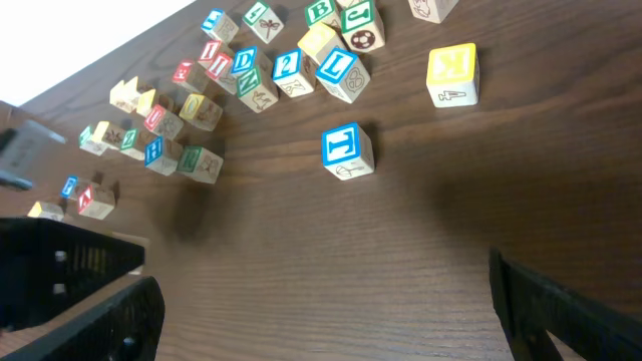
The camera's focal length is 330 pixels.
What is the camera-frame offset (left/right, up/down, forward/back) of the white cube at (x=219, y=26) relative to the wooden cube at (x=453, y=63)? Give it in cm. Roughly is fine.
Answer:
Left 22 centimetres, up 11 centimetres and forward 19 centimetres
Left or right: which way does the white cube at (x=219, y=26) travel to reach the blue-faced cube at (x=348, y=158) in this shot?
Answer:
Right
If someone slid the white cube at (x=219, y=26) over to the blue-faced cube at (x=348, y=158), would it travel up or down in the frame?
Answer:
Down
i need to know: does the blue-faced cube at (x=348, y=158) go farther from the camera or closer to the camera when it's moved to the white cube at (x=219, y=26)?
Answer:
Farther
